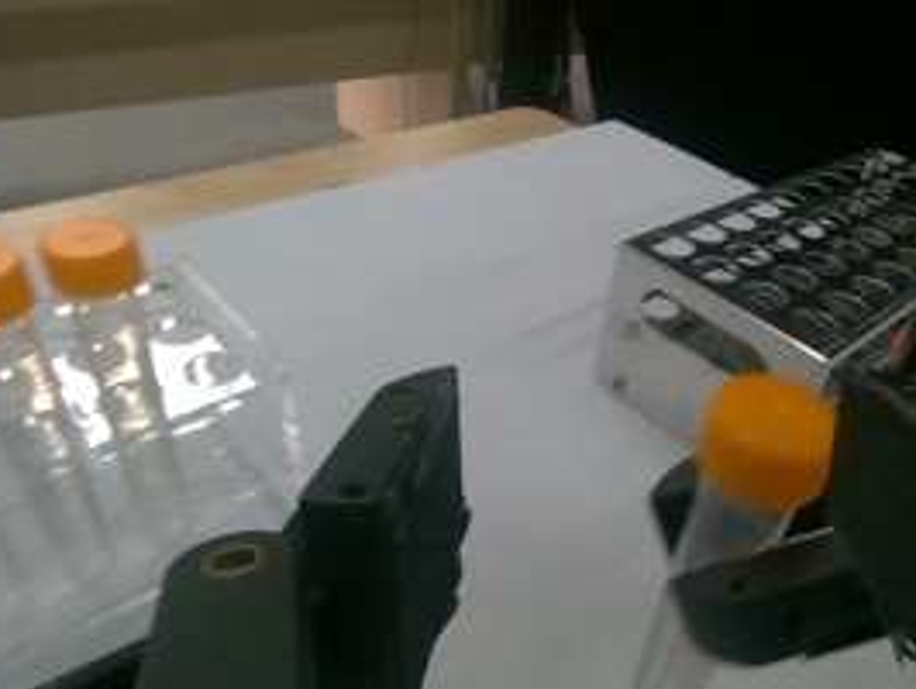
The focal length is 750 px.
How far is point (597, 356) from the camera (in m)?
0.35
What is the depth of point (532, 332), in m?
0.39
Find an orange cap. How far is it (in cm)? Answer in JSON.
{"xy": [766, 439], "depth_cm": 11.4}
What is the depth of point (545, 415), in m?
0.34
